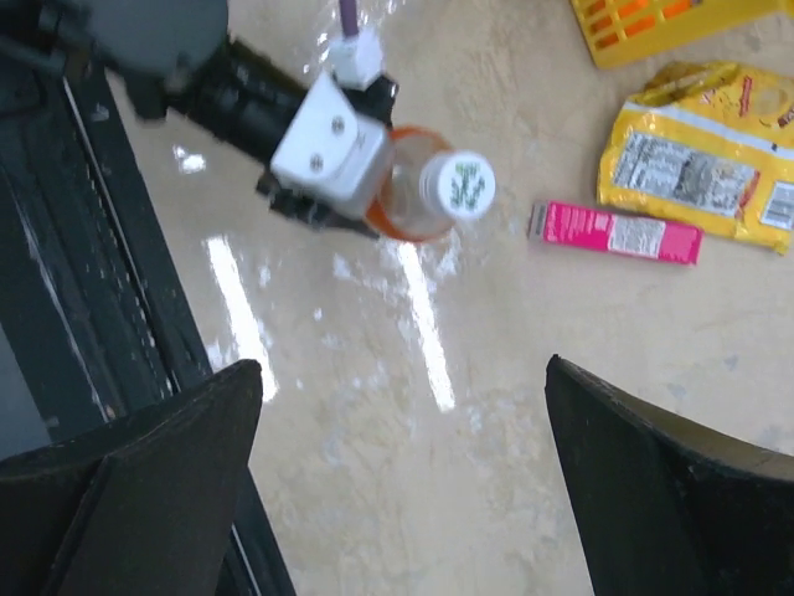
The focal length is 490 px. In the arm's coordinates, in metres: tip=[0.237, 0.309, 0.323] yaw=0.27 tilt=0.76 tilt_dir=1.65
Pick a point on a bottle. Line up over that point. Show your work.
Bottle: at (439, 185)
Spot straight below the gripper: (346, 279)
Gap right in the picture ≈ 0.027 m
Gap up in the picture ≈ 0.060 m
Picture right, in the arm's axes = (cos(yaw), sin(yaw)) = (cos(0.27), sin(0.27)) = (0.964, 0.267)
Picture up, in the arm's axes = (-sin(yaw), cos(yaw)) = (-0.267, 0.964)
Move = gap right × picture right + gap up × picture up = 0.027 × (0.964, 0.267) + 0.060 × (-0.267, 0.964) = (0.010, 0.065) m
Target = tip + move = (0.237, 0.309) + (0.010, 0.065) = (0.247, 0.374) m
Length of the move = √(0.010² + 0.065²) = 0.066 m
Lined up before the move (within 0.02 m)? 0.066 ≥ 0.02, so no
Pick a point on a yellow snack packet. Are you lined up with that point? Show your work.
Yellow snack packet: at (699, 154)
Spot straight below the gripper: (346, 279)
Gap right in the picture ≈ 0.326 m
Gap up in the picture ≈ 0.115 m
Picture right, in the arm's axes = (cos(yaw), sin(yaw)) = (cos(0.27), sin(0.27)) = (0.964, 0.267)
Picture up, in the arm's axes = (-sin(yaw), cos(yaw)) = (-0.267, 0.964)
Move = gap right × picture right + gap up × picture up = 0.326 × (0.964, 0.267) + 0.115 × (-0.267, 0.964) = (0.284, 0.198) m
Target = tip + move = (0.237, 0.309) + (0.284, 0.198) = (0.521, 0.507) m
Length of the move = √(0.284² + 0.198²) = 0.346 m
Lined up (within 0.02 m)? 0.346 ≥ 0.02, so no
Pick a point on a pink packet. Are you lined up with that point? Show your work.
Pink packet: at (597, 230)
Spot straight below the gripper: (346, 279)
Gap right in the picture ≈ 0.227 m
Gap up in the picture ≈ 0.045 m
Picture right, in the arm's axes = (cos(yaw), sin(yaw)) = (cos(0.27), sin(0.27)) = (0.964, 0.267)
Picture up, in the arm's axes = (-sin(yaw), cos(yaw)) = (-0.267, 0.964)
Move = gap right × picture right + gap up × picture up = 0.227 × (0.964, 0.267) + 0.045 × (-0.267, 0.964) = (0.207, 0.104) m
Target = tip + move = (0.237, 0.309) + (0.207, 0.104) = (0.444, 0.413) m
Length of the move = √(0.207² + 0.104²) = 0.232 m
Lined up (within 0.02 m)? 0.232 ≥ 0.02, so no
